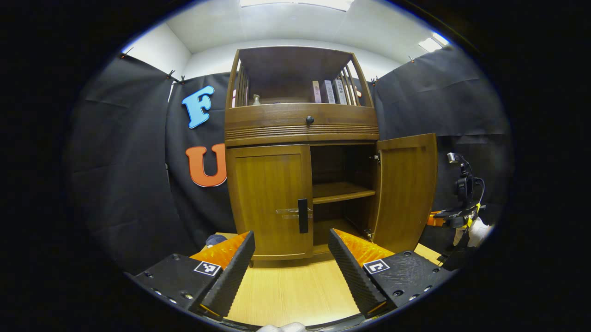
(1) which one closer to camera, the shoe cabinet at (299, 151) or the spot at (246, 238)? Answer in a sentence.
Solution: In the depth comparison of the shoe cabinet at (299, 151) and the spot at (246, 238), the closer one is the spot at (246, 238).
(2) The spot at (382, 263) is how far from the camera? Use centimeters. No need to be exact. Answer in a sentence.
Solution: The distance between the lens and the spot at (382, 263) is 6 centimeters.
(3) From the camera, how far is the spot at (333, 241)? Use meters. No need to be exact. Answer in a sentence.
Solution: The spot at (333, 241) is at a depth of 0.13 meters.
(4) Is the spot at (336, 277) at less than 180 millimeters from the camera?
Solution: no
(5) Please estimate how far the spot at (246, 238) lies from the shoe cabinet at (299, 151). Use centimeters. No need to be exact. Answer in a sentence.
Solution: The vector from the spot at (246, 238) to the shoe cabinet at (299, 151) has a length of 35 centimeters.
